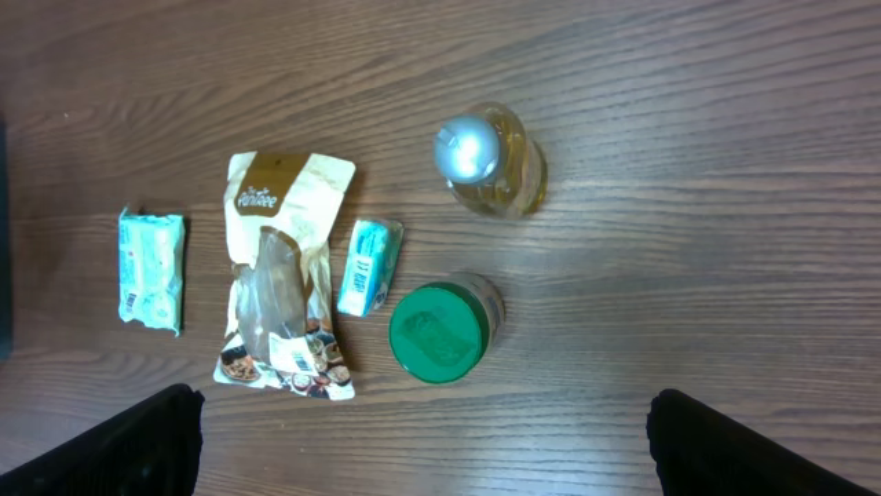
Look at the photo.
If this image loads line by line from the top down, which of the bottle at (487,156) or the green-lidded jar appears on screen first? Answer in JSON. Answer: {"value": "the bottle"}
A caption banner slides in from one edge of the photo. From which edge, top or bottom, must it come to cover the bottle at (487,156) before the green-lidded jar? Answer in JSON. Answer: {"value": "top"}
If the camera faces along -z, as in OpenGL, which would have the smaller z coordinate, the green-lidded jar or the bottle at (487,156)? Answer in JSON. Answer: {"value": "the green-lidded jar"}
